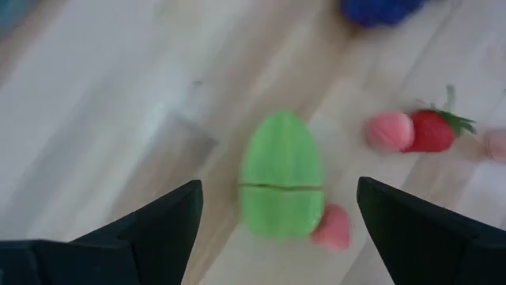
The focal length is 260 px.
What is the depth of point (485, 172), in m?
0.202
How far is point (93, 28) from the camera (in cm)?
16.4
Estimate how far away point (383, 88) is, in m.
0.190
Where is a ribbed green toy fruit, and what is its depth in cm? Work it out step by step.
Pixel: (281, 176)
Endpoints: (278, 113), (284, 237)
Apparent size = sqrt((284 - 278)**2 + (237 - 113)**2) = 124 px
Real size ~ 7.3 cm
Distance from the camera = focal length * real size / apparent size = 260 * 7.3 / 124 = 15.3 cm
